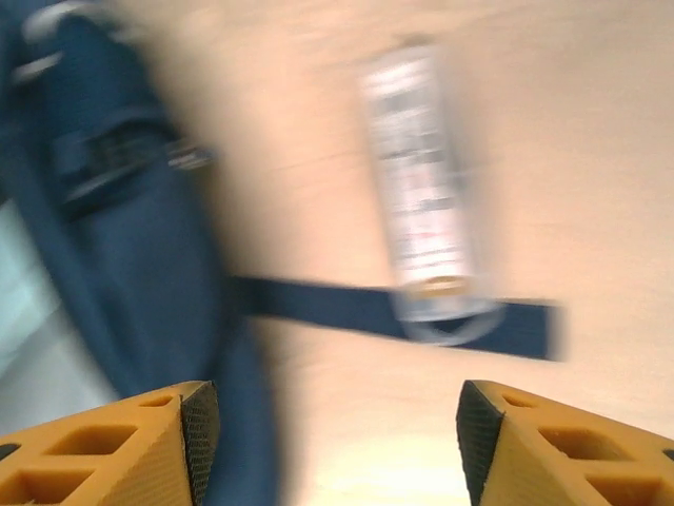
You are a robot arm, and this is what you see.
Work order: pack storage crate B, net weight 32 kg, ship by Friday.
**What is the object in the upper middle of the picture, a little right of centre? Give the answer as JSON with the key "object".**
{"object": "pale tube-shaped container"}

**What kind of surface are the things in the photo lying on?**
A flat, light tan surface

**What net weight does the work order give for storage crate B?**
The work order gives a net weight of 32 kg.

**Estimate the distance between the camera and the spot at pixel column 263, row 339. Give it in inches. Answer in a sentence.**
Looking through the camera, the spot at pixel column 263, row 339 is about 9.8 inches away.

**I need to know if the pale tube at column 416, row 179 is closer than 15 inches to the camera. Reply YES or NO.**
YES

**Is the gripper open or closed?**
The gripper is open.

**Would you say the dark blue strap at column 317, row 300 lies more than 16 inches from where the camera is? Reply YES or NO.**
NO

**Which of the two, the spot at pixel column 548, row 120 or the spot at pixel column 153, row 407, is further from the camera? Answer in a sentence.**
Given the spot at pixel column 548, row 120 and the spot at pixel column 153, row 407, the farther one from the lens is the spot at pixel column 548, row 120.

